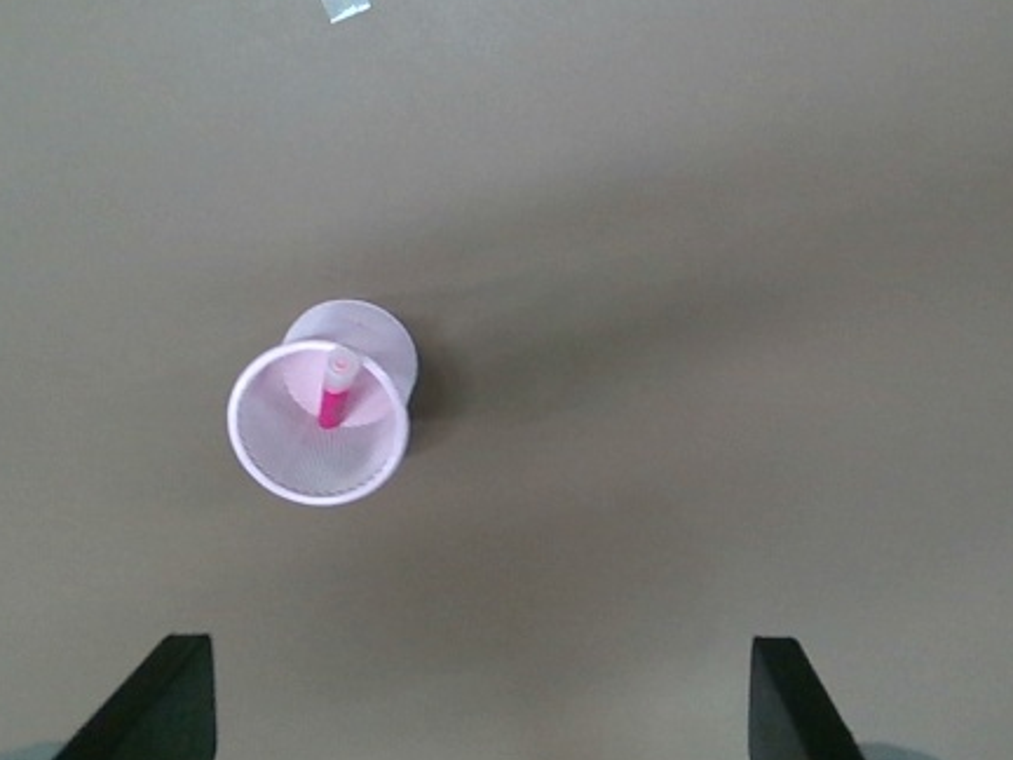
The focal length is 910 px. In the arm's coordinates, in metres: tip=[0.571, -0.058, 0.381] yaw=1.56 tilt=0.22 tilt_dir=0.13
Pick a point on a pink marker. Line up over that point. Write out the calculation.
Pink marker: at (334, 392)
Where the gripper would land: (503, 217)
Offset right in the picture ~ -0.094 m
Offset up in the picture ~ -0.080 m
Picture right, in the arm's axes = (cos(yaw), sin(yaw)) = (cos(1.56), sin(1.56)) = (0.011, 1.000)
Picture up, in the arm's axes = (-sin(yaw), cos(yaw)) = (-1.000, 0.011)
Move = offset right * picture right + offset up * picture up = -0.094 * (0.011, 1.000) + (-0.080) * (-1.000, 0.011) = (0.079, -0.095) m
Target = tip + move = (0.571, -0.058) + (0.079, -0.095) = (0.650, -0.153) m
Length of the move = sqrt(0.079**2 + (-0.095)**2) = 0.124 m
Lined up before moving (within 0.02 m)? 0.124 >= 0.02, so no
